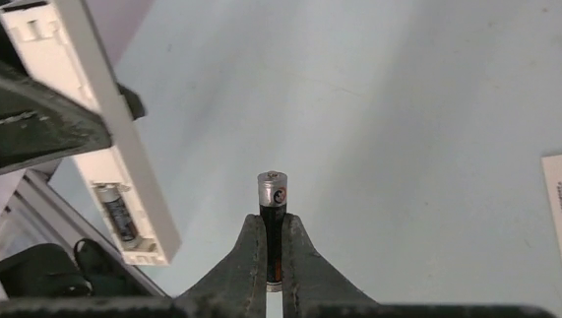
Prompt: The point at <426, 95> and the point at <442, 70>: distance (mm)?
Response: Estimated: 31 mm.

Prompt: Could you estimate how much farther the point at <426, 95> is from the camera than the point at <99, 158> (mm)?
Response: by 227 mm

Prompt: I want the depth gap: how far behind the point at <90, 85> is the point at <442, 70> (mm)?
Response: The point at <442, 70> is farther by 247 mm.

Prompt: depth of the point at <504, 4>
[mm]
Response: 429 mm or so.

